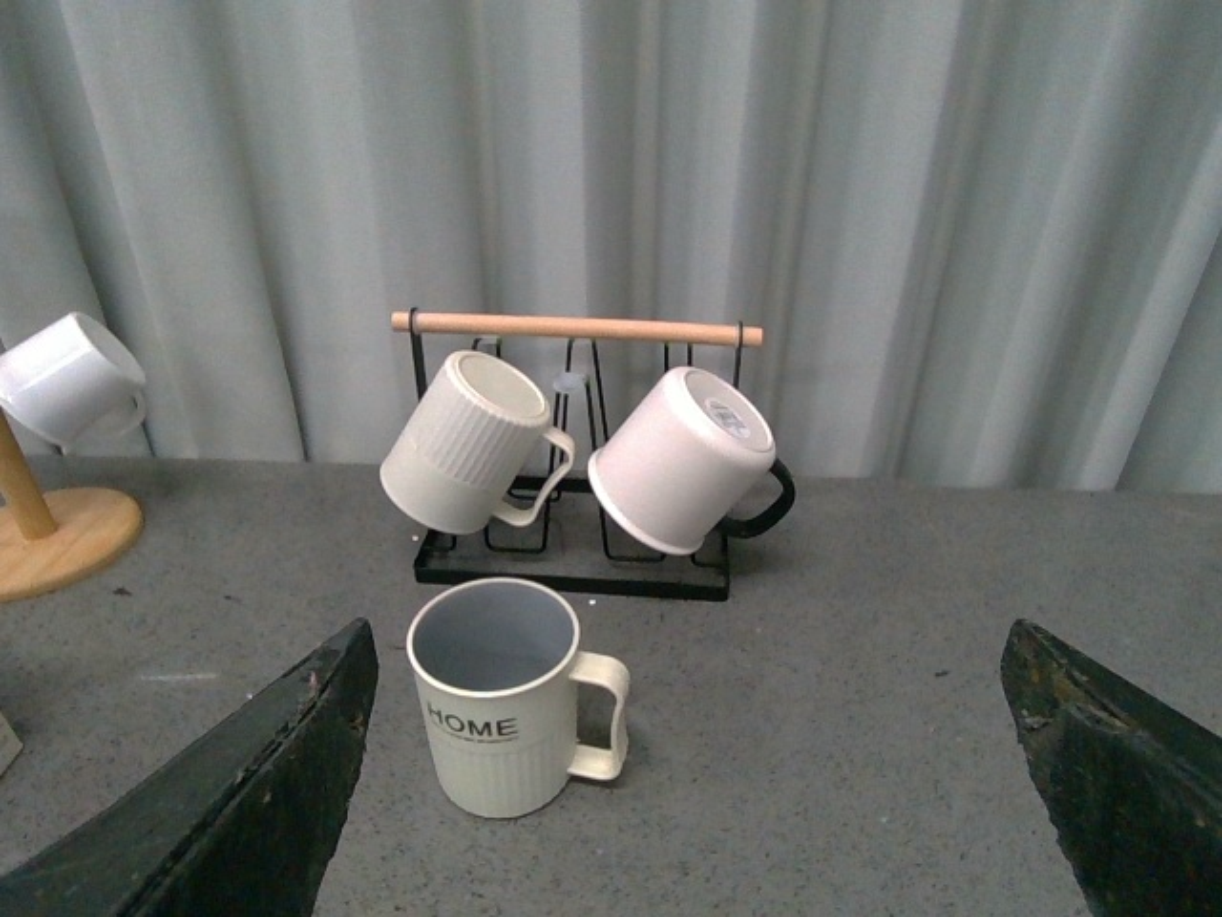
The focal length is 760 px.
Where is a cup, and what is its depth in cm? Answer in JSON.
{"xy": [501, 726], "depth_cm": 34.7}
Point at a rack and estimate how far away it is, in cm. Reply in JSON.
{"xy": [575, 554], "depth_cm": 57.9}
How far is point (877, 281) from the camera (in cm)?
61.0
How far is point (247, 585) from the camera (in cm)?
54.7
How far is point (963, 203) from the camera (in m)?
0.615
